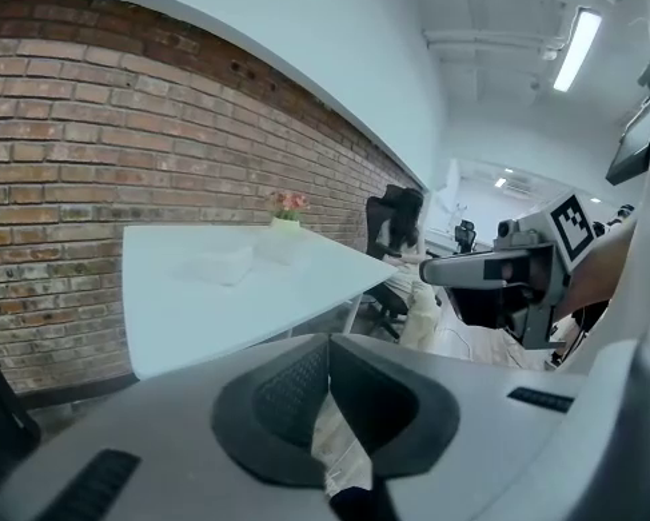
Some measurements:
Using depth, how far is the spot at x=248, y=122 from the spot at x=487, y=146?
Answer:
Roughly 3.505 metres
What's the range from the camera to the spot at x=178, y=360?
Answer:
Roughly 0.207 metres
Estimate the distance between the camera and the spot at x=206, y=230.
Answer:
Roughly 0.669 metres
